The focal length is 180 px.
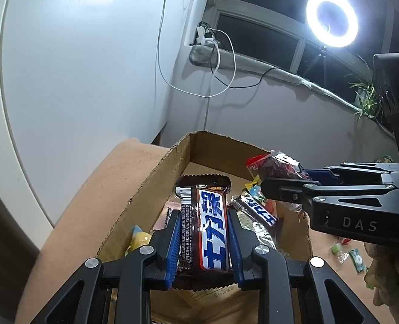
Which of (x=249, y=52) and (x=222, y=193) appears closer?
(x=222, y=193)

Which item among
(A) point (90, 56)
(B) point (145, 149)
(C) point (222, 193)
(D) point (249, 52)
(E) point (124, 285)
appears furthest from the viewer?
(D) point (249, 52)

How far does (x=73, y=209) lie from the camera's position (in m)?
0.20

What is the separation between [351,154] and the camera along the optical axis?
68.9cm

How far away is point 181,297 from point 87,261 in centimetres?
9.1

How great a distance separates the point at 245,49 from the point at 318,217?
56.11 inches

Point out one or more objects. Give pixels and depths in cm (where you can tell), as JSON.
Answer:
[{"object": "cardboard box", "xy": [159, 184], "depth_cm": 20.6}, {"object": "ring light", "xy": [331, 18]}, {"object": "chocolate bar", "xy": [207, 226], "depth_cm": 10.1}]

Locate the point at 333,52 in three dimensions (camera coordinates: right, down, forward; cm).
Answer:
(106.9, -89.5, 98.8)

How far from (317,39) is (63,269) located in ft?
3.23

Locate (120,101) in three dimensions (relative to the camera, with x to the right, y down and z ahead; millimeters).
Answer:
(-143, -112, 301)

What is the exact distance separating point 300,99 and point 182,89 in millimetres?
458

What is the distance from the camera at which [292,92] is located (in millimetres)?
604

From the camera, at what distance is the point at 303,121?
656 mm

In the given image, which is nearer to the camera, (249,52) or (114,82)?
(114,82)

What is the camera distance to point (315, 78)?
23.97 inches

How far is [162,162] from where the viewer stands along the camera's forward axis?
204 millimetres

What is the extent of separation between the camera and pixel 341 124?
2.049ft

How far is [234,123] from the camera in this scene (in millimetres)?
709
